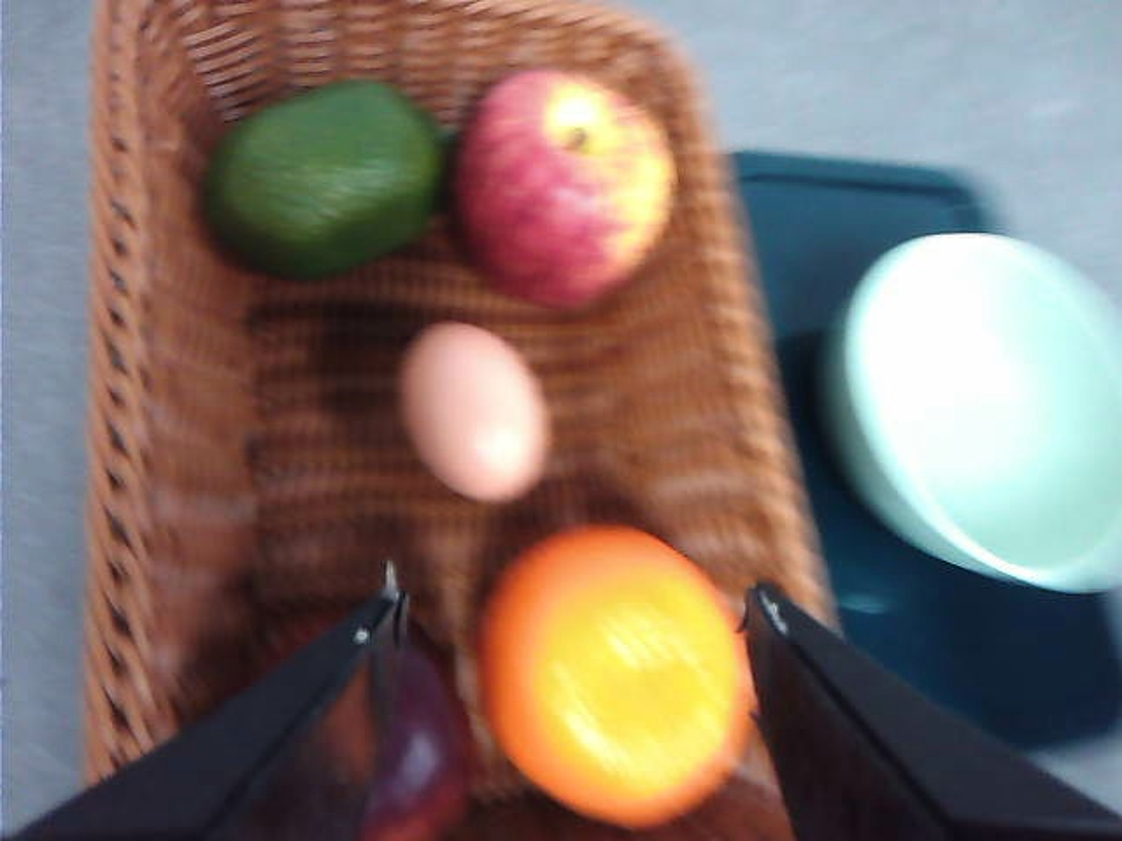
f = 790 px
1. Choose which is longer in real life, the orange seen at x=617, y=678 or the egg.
orange
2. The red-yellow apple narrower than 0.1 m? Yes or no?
yes
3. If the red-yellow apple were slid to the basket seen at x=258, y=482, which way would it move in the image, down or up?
down
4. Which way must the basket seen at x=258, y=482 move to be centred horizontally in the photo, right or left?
right
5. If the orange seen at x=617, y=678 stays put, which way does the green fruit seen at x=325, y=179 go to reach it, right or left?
right
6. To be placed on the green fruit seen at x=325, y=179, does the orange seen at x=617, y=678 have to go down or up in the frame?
up
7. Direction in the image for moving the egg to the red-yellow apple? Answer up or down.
up
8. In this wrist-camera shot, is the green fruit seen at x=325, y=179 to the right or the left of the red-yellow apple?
left
